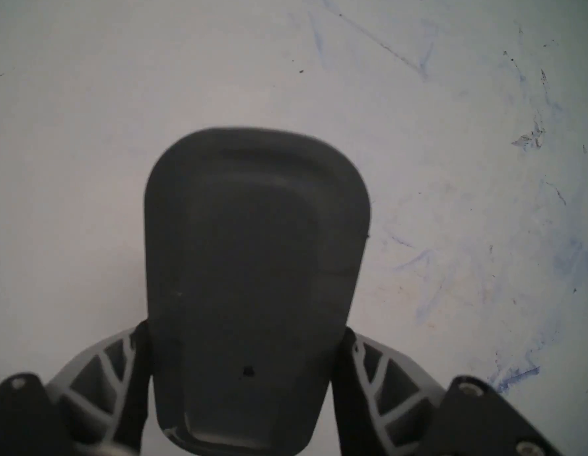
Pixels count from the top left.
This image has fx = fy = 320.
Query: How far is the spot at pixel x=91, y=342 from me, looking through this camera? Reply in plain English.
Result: Approximately 181 mm.
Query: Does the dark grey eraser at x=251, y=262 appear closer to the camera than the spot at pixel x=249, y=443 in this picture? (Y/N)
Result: Y
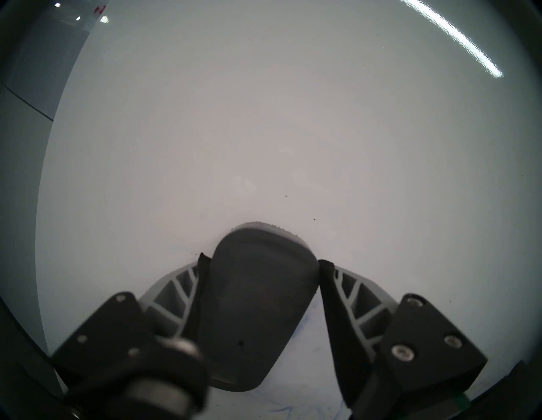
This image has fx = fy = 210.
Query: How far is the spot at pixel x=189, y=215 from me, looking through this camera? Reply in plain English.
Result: Approximately 124 mm.
